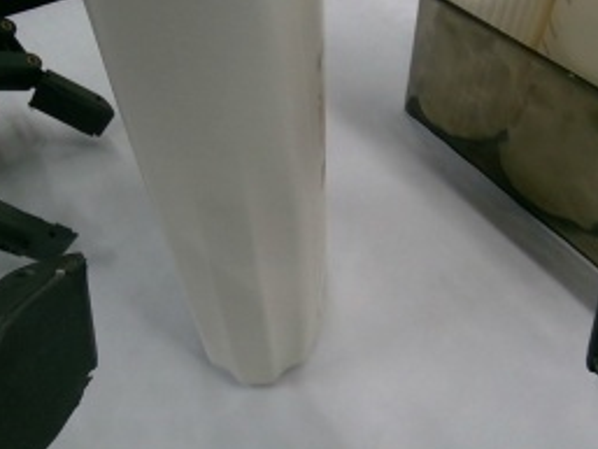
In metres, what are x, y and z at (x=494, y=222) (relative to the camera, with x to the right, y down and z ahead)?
(0.097, -0.001, 0.251)

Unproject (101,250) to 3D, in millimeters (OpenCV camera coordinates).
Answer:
(-98, 13, 250)

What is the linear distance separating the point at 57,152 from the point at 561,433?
29.2cm

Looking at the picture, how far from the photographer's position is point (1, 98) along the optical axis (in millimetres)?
332

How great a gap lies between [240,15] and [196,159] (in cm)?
3.5

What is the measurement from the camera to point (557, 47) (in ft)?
0.66

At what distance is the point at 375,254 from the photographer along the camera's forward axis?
0.24 metres

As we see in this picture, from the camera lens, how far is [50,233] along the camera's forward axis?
224mm

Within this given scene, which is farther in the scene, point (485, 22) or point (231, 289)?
point (485, 22)

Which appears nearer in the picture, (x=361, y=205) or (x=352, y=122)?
(x=361, y=205)

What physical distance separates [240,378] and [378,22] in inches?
11.06

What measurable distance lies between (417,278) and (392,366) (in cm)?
4.6

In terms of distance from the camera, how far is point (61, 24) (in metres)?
0.39

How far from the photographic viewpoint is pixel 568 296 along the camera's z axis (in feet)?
0.73

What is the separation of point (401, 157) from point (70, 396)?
0.771 feet

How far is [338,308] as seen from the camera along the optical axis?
0.22 meters

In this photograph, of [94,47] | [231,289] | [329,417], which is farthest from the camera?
[94,47]

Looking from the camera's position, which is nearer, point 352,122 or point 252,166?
point 252,166

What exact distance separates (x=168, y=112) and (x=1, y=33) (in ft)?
0.68

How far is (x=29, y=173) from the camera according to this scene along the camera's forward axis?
0.29 meters

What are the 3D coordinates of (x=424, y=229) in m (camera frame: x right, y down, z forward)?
(0.062, 0.002, 0.250)

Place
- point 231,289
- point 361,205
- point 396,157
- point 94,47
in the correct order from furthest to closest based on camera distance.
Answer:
point 94,47 > point 396,157 > point 361,205 > point 231,289

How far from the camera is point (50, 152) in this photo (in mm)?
298
